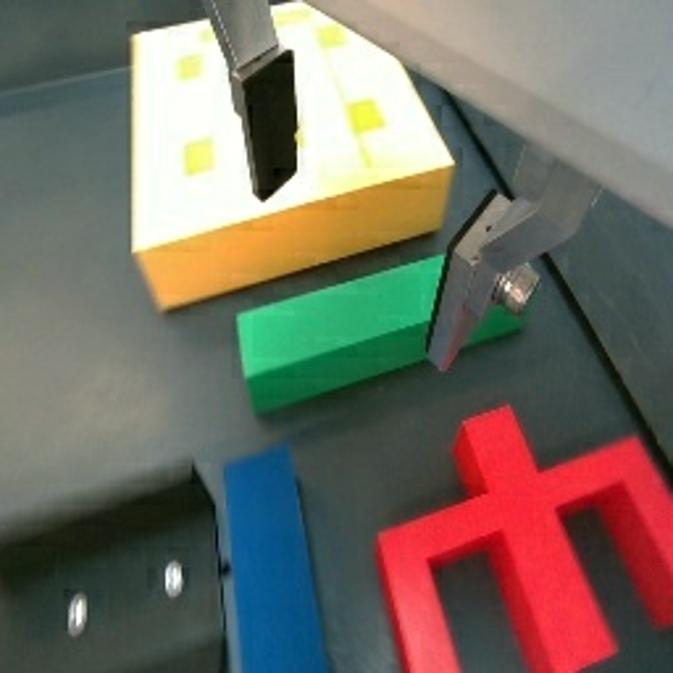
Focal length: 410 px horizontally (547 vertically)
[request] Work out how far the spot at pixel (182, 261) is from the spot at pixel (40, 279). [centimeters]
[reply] The distance is about 13.9 centimeters.
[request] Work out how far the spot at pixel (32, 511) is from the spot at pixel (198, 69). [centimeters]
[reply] The distance is about 29.2 centimeters.
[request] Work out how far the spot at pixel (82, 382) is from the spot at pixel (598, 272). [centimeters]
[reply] The distance is about 37.3 centimeters.
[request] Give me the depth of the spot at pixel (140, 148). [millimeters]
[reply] Around 315 millimeters.
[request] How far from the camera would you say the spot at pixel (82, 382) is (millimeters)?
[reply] It's 287 millimeters away.
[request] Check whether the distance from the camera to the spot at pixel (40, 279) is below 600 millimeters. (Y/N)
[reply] Y
